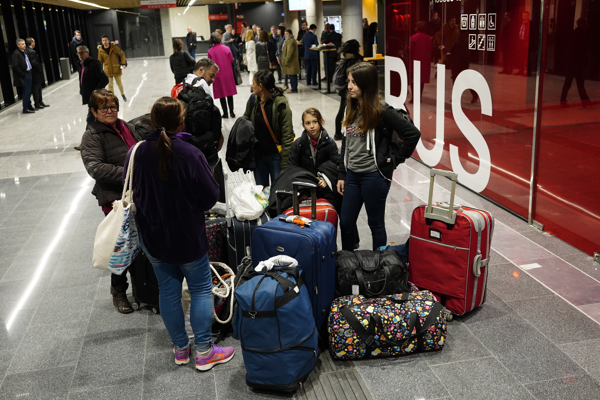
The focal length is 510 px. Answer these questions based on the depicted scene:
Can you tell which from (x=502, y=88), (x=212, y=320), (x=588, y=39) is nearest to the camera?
(x=212, y=320)

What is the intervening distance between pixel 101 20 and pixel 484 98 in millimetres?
31672

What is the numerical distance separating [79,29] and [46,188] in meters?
26.3

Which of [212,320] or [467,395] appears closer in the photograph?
[467,395]

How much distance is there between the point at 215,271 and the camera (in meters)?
3.21

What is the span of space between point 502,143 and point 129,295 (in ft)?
12.1

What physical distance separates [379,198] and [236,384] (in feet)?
4.98

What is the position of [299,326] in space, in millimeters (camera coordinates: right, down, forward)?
(-2, 633, 2557)

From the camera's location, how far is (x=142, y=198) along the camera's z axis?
2.56m

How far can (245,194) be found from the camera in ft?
11.4

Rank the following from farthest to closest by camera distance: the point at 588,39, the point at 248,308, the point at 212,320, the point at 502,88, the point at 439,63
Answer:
the point at 439,63
the point at 502,88
the point at 588,39
the point at 212,320
the point at 248,308

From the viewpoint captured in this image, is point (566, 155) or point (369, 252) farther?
point (566, 155)

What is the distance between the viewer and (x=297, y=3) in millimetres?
19453

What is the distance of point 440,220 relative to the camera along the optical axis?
10.1ft

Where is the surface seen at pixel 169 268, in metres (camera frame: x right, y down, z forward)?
(-0.69, 0.37, 2.72)

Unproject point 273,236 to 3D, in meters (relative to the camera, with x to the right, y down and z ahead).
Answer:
(-0.15, 0.20, 2.82)

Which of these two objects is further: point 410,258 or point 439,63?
point 439,63

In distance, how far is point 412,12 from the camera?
658 cm

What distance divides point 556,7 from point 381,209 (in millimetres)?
2309

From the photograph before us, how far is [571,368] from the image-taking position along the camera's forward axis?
2742 millimetres

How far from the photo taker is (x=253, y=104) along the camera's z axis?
4422mm

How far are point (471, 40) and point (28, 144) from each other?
7.71 metres

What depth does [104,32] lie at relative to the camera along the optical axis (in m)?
32.2
